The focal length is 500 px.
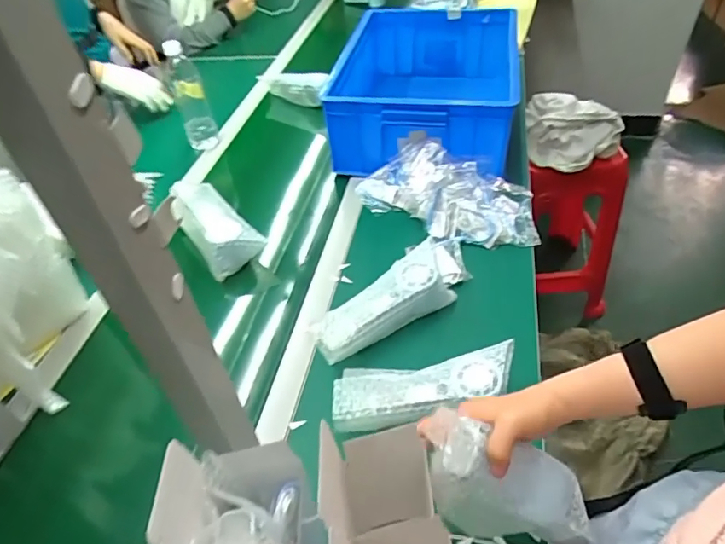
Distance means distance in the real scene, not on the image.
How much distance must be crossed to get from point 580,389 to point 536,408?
1.65 inches

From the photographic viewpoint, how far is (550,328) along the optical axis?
1.596m

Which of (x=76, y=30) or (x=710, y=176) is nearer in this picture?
(x=76, y=30)

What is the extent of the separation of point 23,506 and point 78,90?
0.696 m

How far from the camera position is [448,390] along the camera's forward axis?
575mm

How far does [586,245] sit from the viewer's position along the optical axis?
1.766 metres

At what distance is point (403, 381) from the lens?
59.1 centimetres

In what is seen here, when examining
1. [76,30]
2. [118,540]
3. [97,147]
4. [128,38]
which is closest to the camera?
[97,147]

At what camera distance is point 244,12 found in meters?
1.532

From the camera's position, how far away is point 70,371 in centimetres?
70.7

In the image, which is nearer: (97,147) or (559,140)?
(97,147)

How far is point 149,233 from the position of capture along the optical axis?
32.2 cm

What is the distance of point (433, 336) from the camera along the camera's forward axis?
2.425 ft

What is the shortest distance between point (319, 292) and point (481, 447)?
0.627 m

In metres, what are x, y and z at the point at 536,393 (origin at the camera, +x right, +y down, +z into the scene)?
(0.152, 0.106, 0.440)

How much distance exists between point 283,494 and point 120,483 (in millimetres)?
579

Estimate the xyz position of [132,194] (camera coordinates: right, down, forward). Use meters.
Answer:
(-0.138, -0.046, 0.302)

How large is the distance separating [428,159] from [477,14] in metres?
0.455

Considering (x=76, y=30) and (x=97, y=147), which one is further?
(x=76, y=30)

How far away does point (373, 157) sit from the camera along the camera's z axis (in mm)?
995

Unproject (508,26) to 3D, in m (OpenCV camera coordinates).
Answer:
(0.319, -0.536, 1.097)

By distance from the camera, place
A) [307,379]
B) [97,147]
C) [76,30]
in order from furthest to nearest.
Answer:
1. [76,30]
2. [307,379]
3. [97,147]

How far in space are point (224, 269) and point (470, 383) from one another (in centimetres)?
43.5
